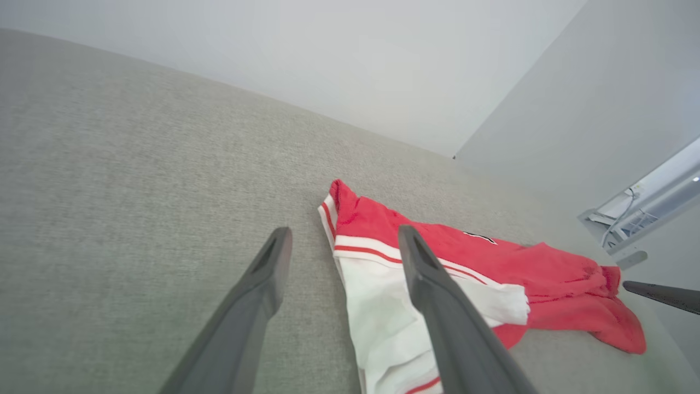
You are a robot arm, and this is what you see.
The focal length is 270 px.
Operator: How far do you reckon the spot at (605,84) is from the spot at (456,45)?
Options: 2.9 inches | 5.3 inches | 17.5 inches | 9.6 inches
Robot: 17.5 inches
Operator: Give the depth of the spot at (538,370) relative to the camera.
Options: 4.8 inches | 9.0 inches | 17.0 inches
Robot: 9.0 inches
Operator: I'd like the distance from the camera to the spot at (416,36).
Options: 11.1 inches | 35.4 inches | 19.8 inches | 6.2 inches
Robot: 19.8 inches
